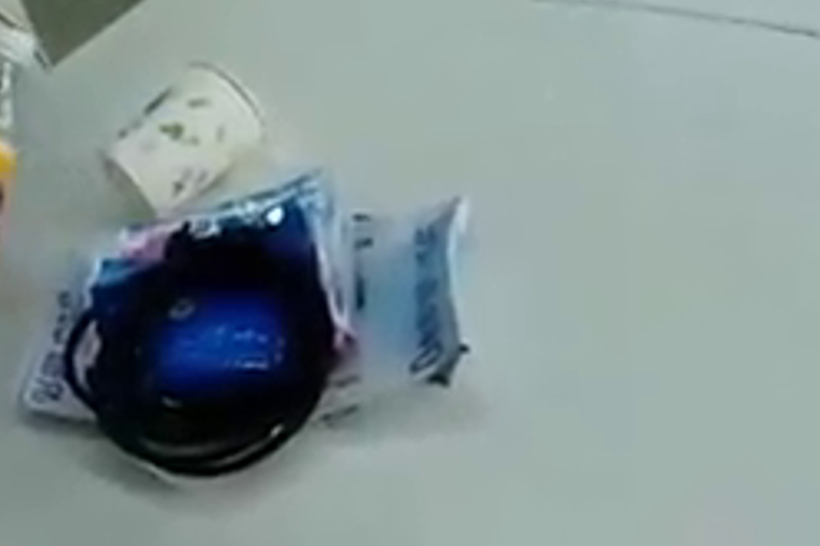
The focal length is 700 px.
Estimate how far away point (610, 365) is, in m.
0.257
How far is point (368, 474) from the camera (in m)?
0.249
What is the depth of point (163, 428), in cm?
26.2
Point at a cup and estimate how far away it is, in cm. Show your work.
Position in the image: (200, 127)
Endpoints: (133, 195), (241, 87)
Apparent size = sqrt((241 - 133)**2 + (195 - 87)**2) = 153 px
Physical size ~ 8.4 cm
Depth = focal length * physical size / apparent size = 700 * 8.4 / 153 = 38.4 cm
